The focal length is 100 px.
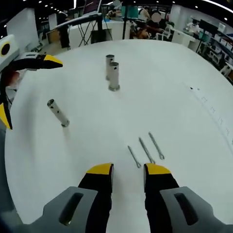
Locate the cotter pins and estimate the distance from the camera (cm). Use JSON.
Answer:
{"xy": [146, 150], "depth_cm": 15.5}

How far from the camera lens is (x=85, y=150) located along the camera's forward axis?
0.513ft

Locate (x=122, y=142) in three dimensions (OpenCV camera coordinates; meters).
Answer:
(0.009, 0.042, 0.164)

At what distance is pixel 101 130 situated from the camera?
6.90 inches

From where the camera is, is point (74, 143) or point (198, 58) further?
point (198, 58)

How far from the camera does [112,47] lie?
389 millimetres

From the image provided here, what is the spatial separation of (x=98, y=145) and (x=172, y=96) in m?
0.201

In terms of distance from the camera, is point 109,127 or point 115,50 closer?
point 109,127

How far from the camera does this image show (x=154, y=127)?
17.8 cm

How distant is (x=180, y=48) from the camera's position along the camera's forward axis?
0.508m

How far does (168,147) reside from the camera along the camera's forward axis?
15.6 cm

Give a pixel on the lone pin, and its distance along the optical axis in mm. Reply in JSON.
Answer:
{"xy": [57, 113], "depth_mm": 148}

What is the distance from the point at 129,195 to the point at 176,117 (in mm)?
172

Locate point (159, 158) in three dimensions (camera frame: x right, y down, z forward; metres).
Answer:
(0.068, 0.068, 0.148)

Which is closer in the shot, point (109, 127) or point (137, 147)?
point (137, 147)

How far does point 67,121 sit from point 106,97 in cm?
9.5

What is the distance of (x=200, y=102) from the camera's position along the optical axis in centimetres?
21.5

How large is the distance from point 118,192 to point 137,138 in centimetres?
9.4

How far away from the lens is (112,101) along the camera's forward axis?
211 mm
